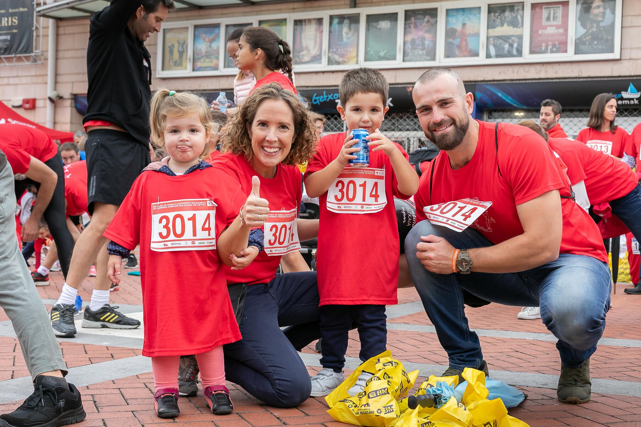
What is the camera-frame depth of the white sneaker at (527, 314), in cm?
571.1
